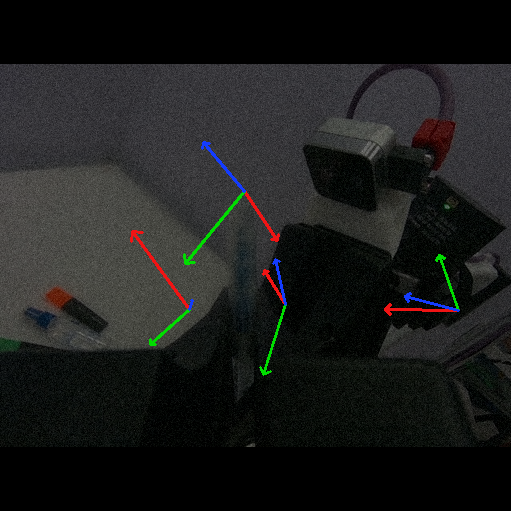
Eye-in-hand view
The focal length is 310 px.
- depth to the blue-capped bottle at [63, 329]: 18 in
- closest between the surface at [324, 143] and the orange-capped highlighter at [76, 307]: the surface at [324, 143]
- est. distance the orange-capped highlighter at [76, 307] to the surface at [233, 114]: 22 in
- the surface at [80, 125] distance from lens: 30 in
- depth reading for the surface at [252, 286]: 4 in
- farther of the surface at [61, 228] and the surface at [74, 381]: the surface at [61, 228]
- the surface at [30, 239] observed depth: 22 in
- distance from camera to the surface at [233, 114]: 30 in
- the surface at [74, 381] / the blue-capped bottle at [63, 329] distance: 20 in
